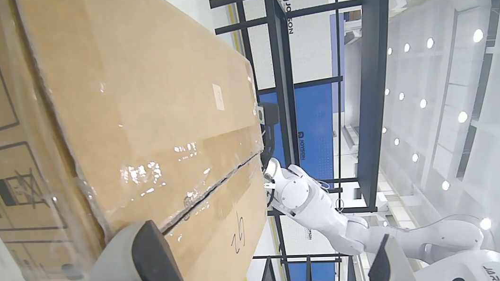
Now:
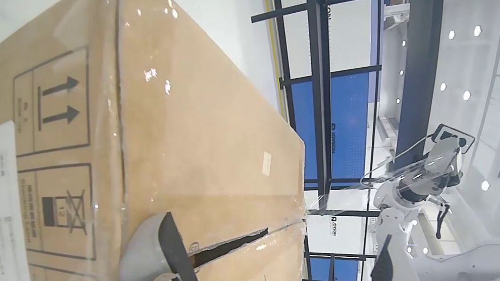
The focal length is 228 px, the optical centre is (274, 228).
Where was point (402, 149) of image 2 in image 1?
[363, 151]
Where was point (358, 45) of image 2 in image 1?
[320, 58]
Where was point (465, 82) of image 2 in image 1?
[421, 91]
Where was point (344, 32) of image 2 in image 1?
[307, 46]
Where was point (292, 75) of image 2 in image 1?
[259, 86]
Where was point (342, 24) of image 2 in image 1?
[304, 40]
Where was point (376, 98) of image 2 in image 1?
[340, 108]
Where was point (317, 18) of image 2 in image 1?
[277, 30]
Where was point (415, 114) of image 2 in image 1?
[372, 116]
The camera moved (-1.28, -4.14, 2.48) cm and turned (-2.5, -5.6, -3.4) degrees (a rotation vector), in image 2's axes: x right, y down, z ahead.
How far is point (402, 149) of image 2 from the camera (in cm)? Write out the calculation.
Same point in image 1: (363, 151)
Lens distortion: small
Corrected for the turn = (363, 151) rotated by (2.5, 5.6, 3.4) degrees = (397, 142)
Shift in y = 142 − 149 = -7 px, too small to triangulate
Depth ≈ 94.6 cm
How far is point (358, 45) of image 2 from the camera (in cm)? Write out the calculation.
Same point in image 1: (320, 58)
Lens distortion: too large to triangulate
Depth ≈ 230.2 cm
